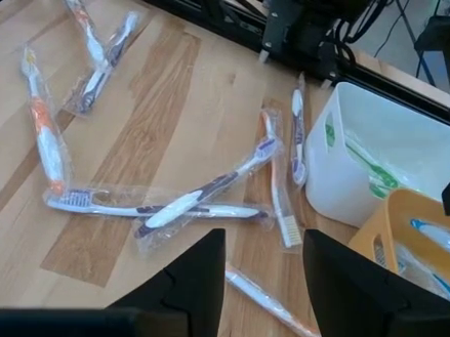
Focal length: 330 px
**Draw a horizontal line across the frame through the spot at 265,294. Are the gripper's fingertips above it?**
yes

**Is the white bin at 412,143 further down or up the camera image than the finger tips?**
up

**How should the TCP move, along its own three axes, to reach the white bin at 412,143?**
21.6 cm to the right, then 4.2 cm down, then 31.7 cm forward

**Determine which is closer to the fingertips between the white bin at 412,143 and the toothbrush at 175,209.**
toothbrush

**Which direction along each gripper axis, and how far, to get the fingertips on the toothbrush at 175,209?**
5.9 cm to the left, then 5.9 cm down, then 15.4 cm forward

